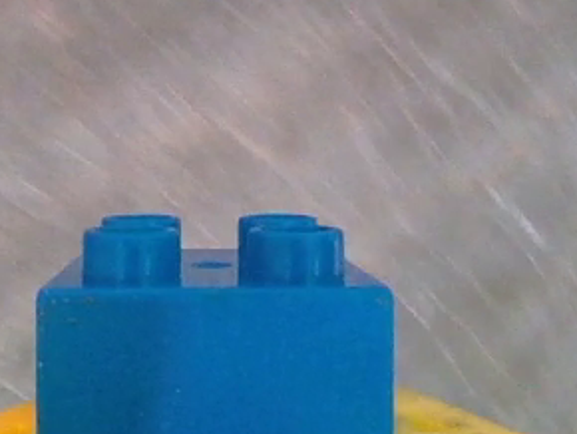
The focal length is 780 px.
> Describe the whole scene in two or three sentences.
A blue plastic toy brick with round studs on top stands in the foreground. Something yellow to orange shows at the bottom on both sides of it. The background is a blurry greyish surface with pale diagonal streaks.
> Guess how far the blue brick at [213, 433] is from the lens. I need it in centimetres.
7 centimeters.
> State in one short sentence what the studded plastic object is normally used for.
It is used for building things by snapping it together with other toy bricks.
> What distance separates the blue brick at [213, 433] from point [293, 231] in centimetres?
2 centimeters.
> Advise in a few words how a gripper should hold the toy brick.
Grip firmly by opposite flat sides.
